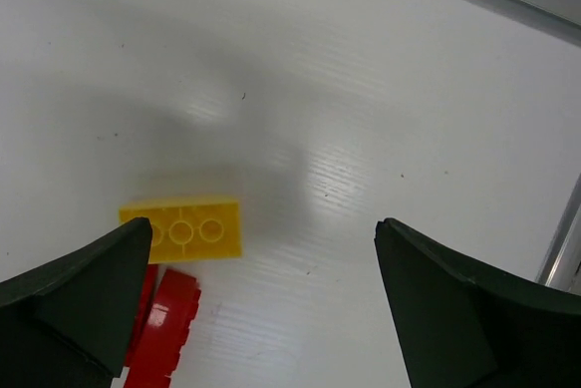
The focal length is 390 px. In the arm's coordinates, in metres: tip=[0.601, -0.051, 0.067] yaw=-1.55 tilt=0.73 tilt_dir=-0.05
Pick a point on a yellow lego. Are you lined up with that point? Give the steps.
Yellow lego: pixel (194, 228)
Where the gripper would land if it went straight down: (253, 189)
Offset right in the picture ≈ -0.032 m
Offset up in the picture ≈ -0.016 m
Picture right, in the arm's axes = (cos(yaw), sin(yaw)) = (cos(-1.55), sin(-1.55)) = (0.021, -1.000)
Picture up, in the arm's axes = (-sin(yaw), cos(yaw)) = (1.000, 0.021)
Move = offset right * picture right + offset up * picture up = -0.032 * (0.021, -1.000) + (-0.016) * (1.000, 0.021) = (-0.017, 0.032) m
Goal = tip + move = (0.601, -0.051) + (-0.017, 0.032) = (0.584, -0.019) m
Distance to move = sqrt((-0.017)^2 + 0.032^2) = 0.036 m
Lined up (within 0.02 m)? 0.036 >= 0.02, so no
